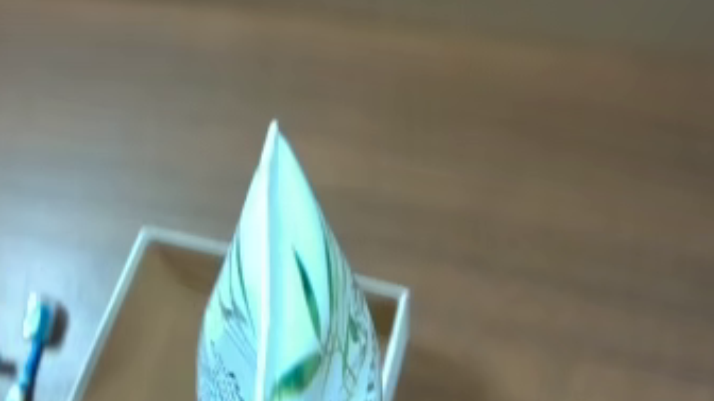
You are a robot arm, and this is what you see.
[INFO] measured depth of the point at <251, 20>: 26.5 in.
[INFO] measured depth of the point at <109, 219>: 22.9 in.
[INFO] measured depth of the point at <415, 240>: 21.8 in.
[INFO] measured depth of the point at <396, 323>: 16.4 in.
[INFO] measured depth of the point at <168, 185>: 23.3 in.
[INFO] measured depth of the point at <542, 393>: 19.5 in.
